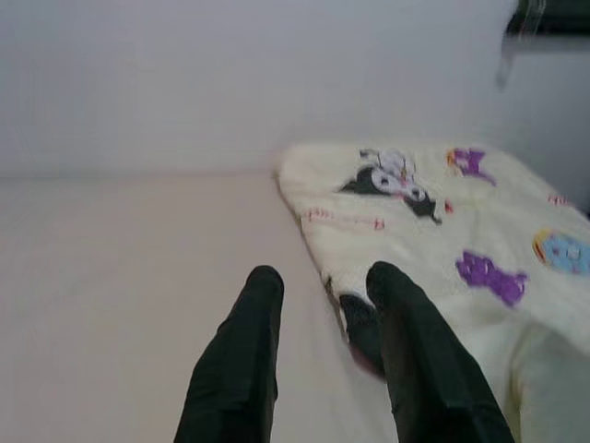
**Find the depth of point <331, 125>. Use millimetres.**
Estimated at 856 millimetres.

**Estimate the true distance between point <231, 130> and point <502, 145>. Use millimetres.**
roughly 700 millimetres

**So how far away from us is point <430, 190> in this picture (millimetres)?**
782 millimetres or so.

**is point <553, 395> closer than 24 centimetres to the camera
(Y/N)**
N

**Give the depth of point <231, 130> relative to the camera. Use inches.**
That's 32.4 inches.

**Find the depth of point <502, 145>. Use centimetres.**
98.2 centimetres from the camera.

